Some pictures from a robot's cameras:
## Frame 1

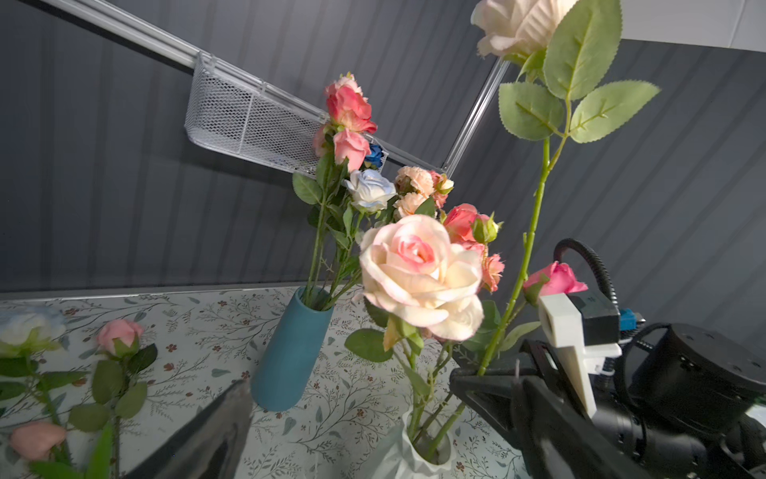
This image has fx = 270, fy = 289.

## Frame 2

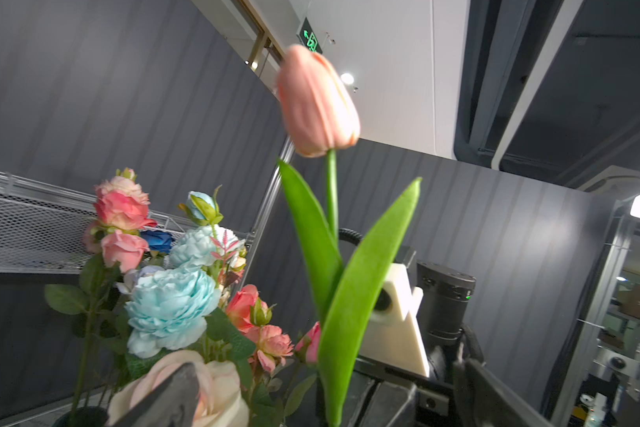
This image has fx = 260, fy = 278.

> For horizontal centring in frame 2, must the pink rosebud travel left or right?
Right.
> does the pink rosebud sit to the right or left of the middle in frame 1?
Left.
